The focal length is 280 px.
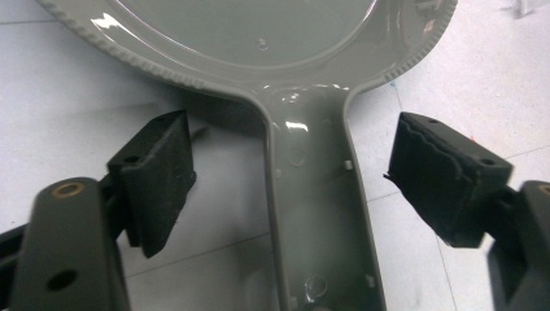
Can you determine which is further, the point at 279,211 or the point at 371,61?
the point at 371,61

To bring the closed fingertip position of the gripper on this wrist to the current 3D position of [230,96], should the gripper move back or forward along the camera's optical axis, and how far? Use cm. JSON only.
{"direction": "back", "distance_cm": 2.1}

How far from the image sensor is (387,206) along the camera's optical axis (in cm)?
12.7

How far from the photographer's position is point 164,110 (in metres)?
0.107

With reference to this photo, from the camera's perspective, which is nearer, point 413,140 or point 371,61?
point 413,140

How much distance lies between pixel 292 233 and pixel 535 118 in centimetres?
16.6

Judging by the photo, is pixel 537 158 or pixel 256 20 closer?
pixel 256 20

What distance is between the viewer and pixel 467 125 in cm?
14.5

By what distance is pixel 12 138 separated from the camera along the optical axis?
0.092 metres

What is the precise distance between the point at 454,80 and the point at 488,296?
0.357 feet

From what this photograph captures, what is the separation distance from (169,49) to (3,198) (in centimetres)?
7.2

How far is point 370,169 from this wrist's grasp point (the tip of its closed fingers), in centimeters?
4.4

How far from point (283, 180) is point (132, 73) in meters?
0.070

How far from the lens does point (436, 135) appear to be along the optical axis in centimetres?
8.3

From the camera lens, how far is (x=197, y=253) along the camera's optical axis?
10.3 centimetres

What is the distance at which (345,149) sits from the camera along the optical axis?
0.308 feet

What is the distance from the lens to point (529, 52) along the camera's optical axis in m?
0.164

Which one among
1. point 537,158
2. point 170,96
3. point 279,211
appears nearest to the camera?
point 279,211

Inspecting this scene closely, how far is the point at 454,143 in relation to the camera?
0.079 m

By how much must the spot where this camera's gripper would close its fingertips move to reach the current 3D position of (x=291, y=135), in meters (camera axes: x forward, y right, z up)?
(-0.012, 0.001, 0.002)

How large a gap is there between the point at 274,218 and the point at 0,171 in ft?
0.292

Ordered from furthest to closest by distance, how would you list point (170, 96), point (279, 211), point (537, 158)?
point (537, 158) > point (170, 96) > point (279, 211)

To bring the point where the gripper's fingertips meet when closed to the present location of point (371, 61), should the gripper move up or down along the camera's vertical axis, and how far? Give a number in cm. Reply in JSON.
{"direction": "up", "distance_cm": 3.3}

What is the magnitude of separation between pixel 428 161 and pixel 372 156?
0.147 feet

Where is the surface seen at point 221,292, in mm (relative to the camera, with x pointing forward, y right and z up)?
(104, -20, -50)

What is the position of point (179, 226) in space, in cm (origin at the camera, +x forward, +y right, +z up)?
(10.3, -3.5, -2.6)

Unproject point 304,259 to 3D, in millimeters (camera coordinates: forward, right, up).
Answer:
(84, 9, -31)
